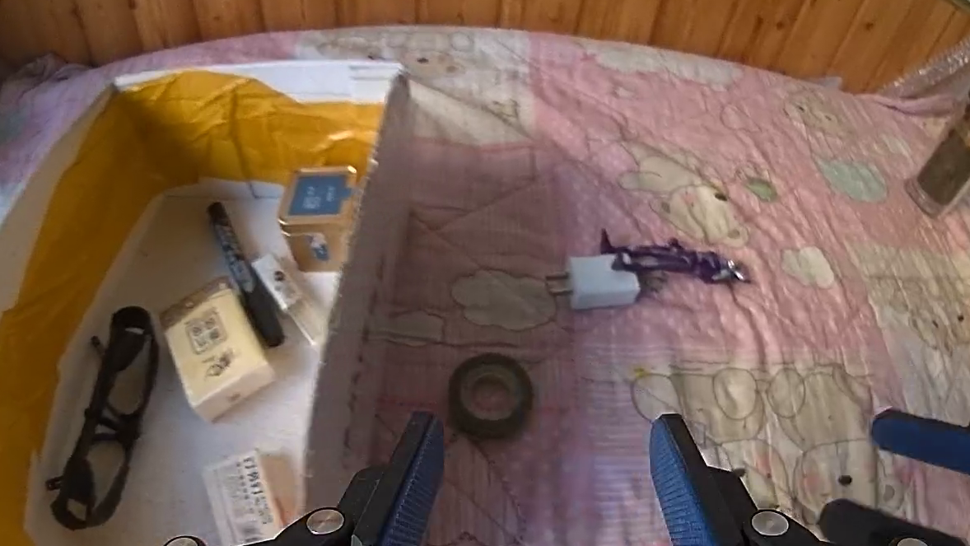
Tell me which of the pink quilt at (797, 324) and the tape roll at (489, 394) is more distant from the lens. The pink quilt
Which object, the white charger at (601, 281) or the white box at (353, 274), has more distance to the camera? The white charger
Check whether the width of the tape roll at (489, 394) is under 0.022 meters. Return a boolean. False
What distance separates the white box at (353, 274) from the tape roll at (489, 394)? Round it. 0.12 meters
